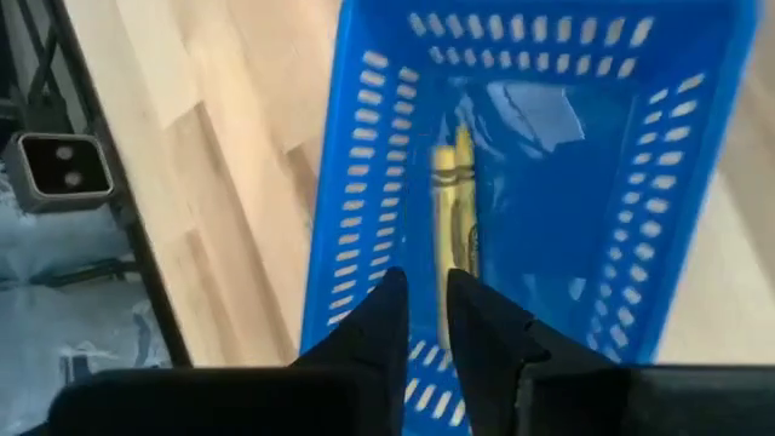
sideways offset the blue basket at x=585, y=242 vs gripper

right by 6.7 centimetres

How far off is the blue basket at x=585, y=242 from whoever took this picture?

~16.0 centimetres

